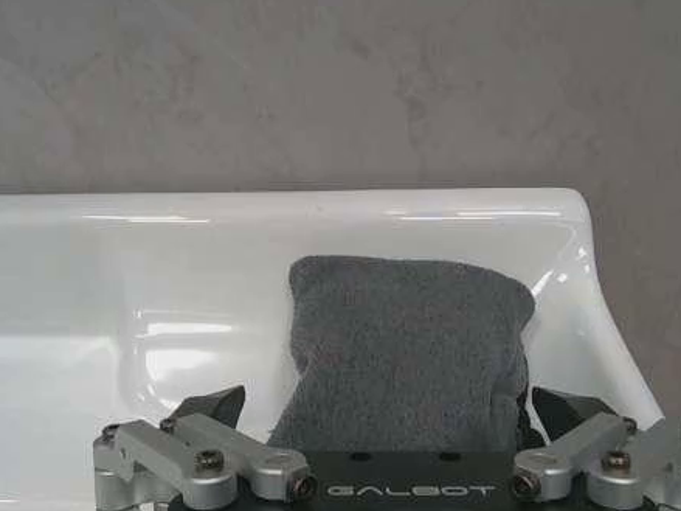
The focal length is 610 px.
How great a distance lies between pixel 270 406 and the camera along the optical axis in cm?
26.4

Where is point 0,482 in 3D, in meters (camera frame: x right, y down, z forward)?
(-0.137, 0.092, 0.244)

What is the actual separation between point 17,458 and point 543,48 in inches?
11.08

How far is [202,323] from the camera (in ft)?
0.902

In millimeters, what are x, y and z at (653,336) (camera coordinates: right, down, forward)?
(183, 47, 343)

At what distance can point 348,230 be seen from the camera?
10.72 inches

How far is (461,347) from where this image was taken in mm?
229

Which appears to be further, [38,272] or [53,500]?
[38,272]

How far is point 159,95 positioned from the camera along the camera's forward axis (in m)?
0.263

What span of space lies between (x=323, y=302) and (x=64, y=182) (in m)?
0.139

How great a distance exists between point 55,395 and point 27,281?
0.177 ft

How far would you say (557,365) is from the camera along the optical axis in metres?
0.236

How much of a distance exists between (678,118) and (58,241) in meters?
0.290

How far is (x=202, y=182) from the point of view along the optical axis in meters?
0.286

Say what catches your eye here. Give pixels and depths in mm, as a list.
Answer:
- dark grey towel (407, 342): 229 mm

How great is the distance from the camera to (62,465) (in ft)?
0.820

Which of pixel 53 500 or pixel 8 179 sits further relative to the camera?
pixel 8 179
